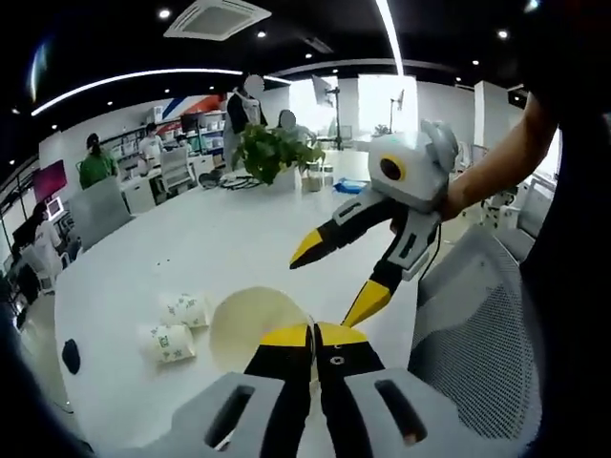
The z-distance from the camera to the spot at pixel x=410, y=291 is 34.8 cm.
The spot at pixel x=285, y=77 lies at roughly 485.3 cm from the camera.
Between the spot at pixel x=421, y=364 and the spot at pixel x=428, y=163, the greater distance from the camera belongs to the spot at pixel x=421, y=364.
